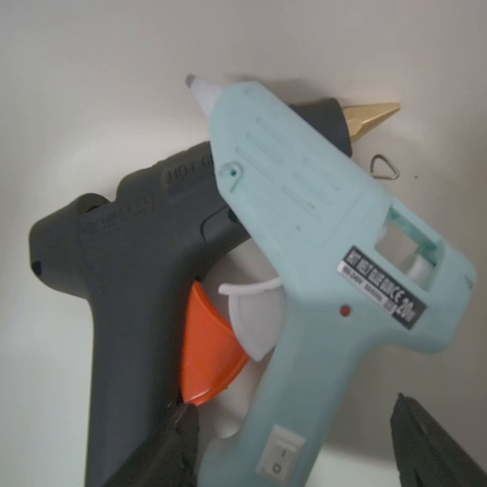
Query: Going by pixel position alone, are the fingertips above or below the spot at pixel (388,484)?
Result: Above.
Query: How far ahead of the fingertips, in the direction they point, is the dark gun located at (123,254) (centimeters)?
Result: 3.0 centimetres.
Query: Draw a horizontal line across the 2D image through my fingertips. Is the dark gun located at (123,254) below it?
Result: No.
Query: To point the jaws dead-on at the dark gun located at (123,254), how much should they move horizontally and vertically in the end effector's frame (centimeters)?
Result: Left by 5.9 centimetres, up by 3.9 centimetres.
